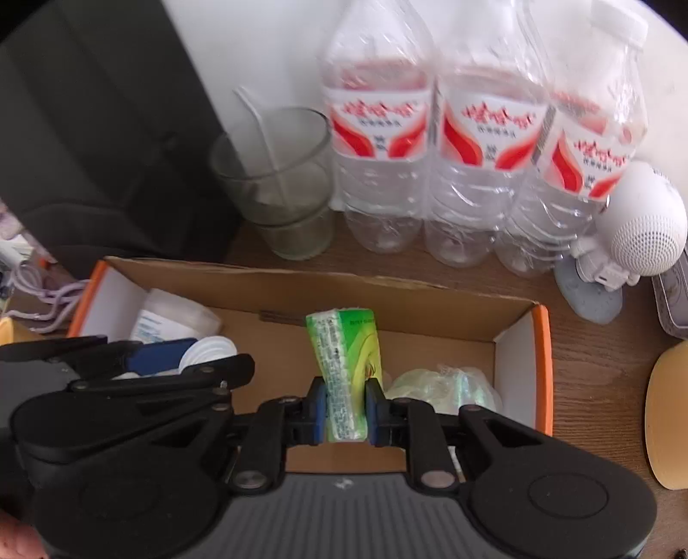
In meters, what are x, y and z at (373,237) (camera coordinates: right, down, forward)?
(0.022, -0.058, 0.251)

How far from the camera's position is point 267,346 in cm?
24.0

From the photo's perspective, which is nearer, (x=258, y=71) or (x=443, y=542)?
(x=443, y=542)

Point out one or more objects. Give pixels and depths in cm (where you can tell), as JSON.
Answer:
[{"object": "white robot-shaped speaker", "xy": [637, 228]}, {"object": "purple cable", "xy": [47, 293]}, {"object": "green tissue pack", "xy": [344, 357], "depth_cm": 13.7}, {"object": "yellow jug", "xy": [667, 413]}]

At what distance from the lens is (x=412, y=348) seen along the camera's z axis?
0.745 ft

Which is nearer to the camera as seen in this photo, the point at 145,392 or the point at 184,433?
the point at 184,433

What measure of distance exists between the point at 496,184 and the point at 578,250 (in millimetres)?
113

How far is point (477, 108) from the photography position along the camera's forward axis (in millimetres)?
126

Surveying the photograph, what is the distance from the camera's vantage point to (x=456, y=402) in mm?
149

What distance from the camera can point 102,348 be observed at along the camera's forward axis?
5.63 inches

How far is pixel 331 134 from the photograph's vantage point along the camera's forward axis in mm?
174

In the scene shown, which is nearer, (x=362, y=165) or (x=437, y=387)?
(x=437, y=387)

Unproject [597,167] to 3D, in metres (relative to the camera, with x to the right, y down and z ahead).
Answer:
(0.141, -0.081, 0.124)

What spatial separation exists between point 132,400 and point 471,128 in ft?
0.640

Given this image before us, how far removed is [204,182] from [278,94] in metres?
0.092

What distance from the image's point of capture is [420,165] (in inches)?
6.78

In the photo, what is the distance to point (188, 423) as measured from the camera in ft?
0.250

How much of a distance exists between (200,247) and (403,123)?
186mm
